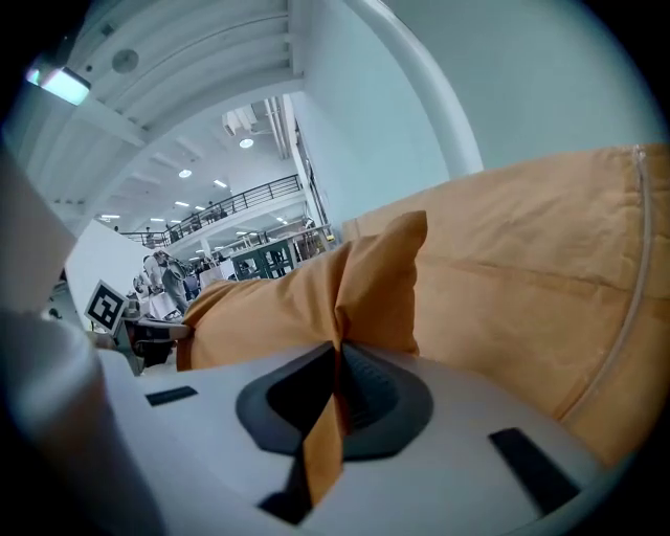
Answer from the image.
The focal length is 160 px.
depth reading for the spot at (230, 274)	151.6 inches
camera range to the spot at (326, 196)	89.8 inches
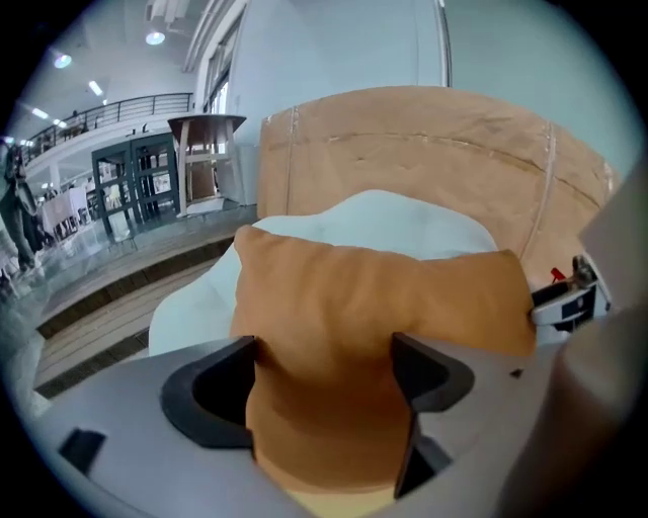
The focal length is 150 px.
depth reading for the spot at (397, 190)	22.4 inches
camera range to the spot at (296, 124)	28.8 inches
